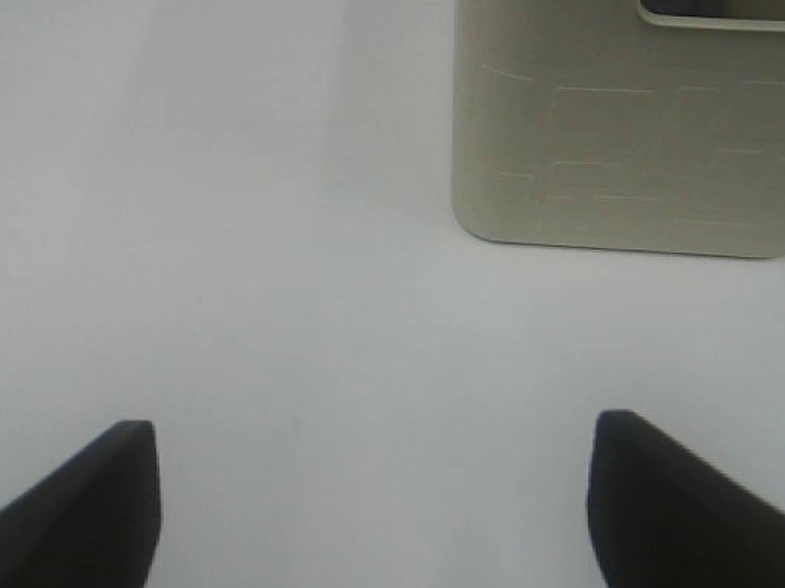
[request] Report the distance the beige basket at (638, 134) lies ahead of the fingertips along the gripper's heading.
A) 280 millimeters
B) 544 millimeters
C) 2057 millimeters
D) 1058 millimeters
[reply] A
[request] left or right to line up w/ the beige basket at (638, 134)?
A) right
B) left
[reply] A
